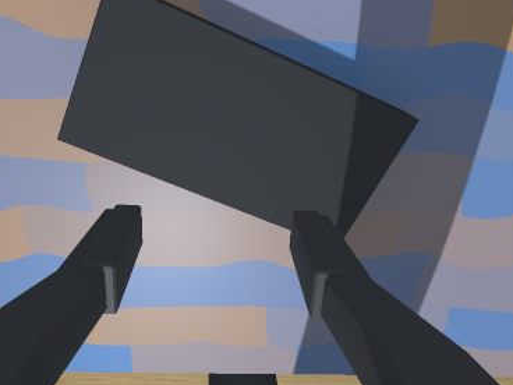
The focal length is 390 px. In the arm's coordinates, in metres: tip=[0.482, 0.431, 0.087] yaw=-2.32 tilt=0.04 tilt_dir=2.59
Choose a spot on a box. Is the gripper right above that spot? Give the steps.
Box: at (226, 115)
Spot straight below the gripper: (218, 124)
Offset right in the picture ≈ 0.004 m
Offset up in the picture ≈ 0.005 m
Picture right, in the arm's axes = (cos(yaw), sin(yaw)) = (cos(-2.32), sin(-2.32)) = (-0.681, -0.732)
Picture up, in the arm's axes = (-sin(yaw), cos(yaw)) = (0.732, -0.681)
Move = offset right × picture right + offset up × picture up = 0.004 × (-0.681, -0.732) + 0.005 × (0.732, -0.681) = (0.001, -0.006) m
New position = tip + move = (0.482, 0.431) + (0.001, -0.006) = (0.483, 0.425) m
Distance to move = √(0.001² + (-0.006)²) = 0.006 m
Lined up (within 0.02 m)? 0.006 < 0.02, so yes
